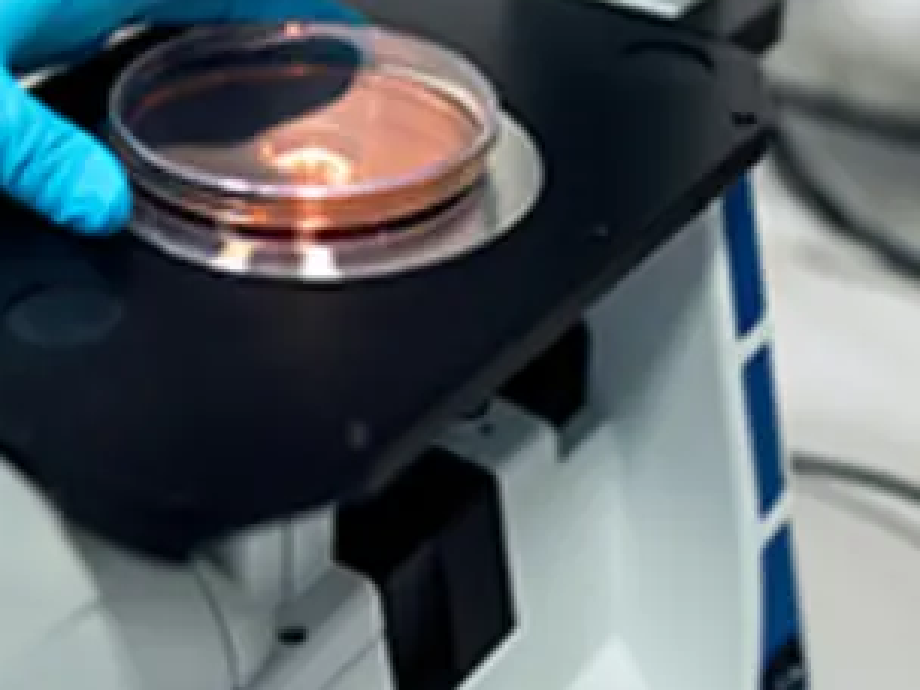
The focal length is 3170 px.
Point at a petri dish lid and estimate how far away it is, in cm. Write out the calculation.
Pixel: (304, 128)
Edge pixels: (113, 125), (497, 131)
Size in pixels = sqrt((497 - 113)^2 + (131 - 125)^2) = 384 px
Actual size: about 9.3 cm
Depth = focal length * actual size / size in pixels = 3170 * 9.3 / 384 = 76.8 cm
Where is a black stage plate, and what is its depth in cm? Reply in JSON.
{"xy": [279, 358], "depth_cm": 67.3}
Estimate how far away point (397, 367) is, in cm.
66.7
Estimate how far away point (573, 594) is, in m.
0.79
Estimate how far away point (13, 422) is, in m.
0.65
